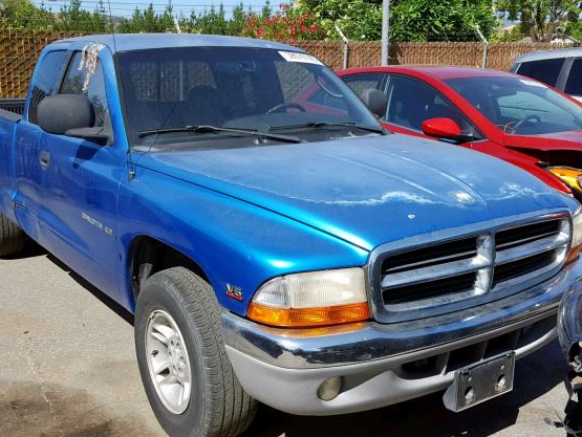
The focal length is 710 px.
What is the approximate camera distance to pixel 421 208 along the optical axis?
2942 mm

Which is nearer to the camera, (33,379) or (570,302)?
(570,302)

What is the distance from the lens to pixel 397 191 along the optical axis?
10.1ft

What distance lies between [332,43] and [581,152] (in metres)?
7.71

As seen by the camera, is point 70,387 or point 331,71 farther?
point 331,71

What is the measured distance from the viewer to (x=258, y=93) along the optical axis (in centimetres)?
420

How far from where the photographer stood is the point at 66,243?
14.5 ft

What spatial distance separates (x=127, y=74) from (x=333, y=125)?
1.23m

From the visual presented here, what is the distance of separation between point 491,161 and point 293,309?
161 cm

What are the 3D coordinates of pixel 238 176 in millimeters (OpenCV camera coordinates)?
(-236, -189, 3204)

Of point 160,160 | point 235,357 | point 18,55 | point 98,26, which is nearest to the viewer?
point 235,357

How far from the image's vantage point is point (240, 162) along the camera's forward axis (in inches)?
134

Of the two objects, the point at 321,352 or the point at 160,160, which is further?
the point at 160,160

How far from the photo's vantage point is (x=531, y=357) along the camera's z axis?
4371mm

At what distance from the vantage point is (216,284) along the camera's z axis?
2891 millimetres

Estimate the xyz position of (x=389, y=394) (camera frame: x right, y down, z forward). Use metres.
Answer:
(0.39, 0.69, 2.80)

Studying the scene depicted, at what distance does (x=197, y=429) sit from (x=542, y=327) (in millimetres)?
1627

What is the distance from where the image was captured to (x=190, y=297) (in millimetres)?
3036

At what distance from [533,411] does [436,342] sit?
131 centimetres

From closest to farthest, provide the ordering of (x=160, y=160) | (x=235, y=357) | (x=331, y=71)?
(x=235, y=357) < (x=160, y=160) < (x=331, y=71)

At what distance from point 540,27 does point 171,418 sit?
3419cm

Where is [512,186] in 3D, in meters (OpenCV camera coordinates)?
(1.04, -0.15, 3.35)

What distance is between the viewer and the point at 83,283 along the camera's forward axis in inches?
226
